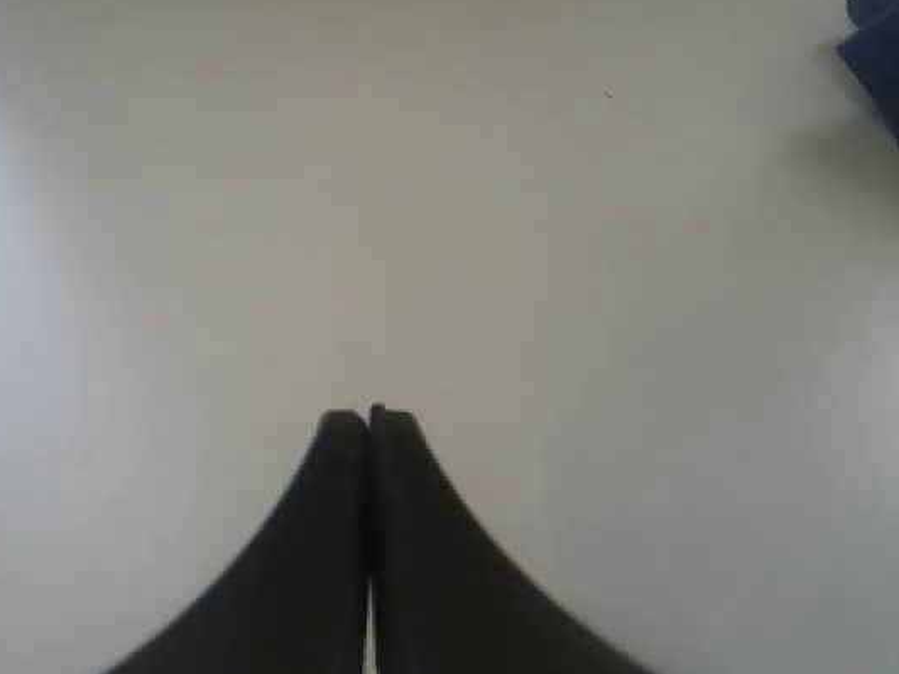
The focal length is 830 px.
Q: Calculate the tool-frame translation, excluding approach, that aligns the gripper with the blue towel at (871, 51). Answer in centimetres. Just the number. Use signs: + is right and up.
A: [20.1, 2.9]
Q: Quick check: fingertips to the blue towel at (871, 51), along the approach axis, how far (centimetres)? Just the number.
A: 23.6
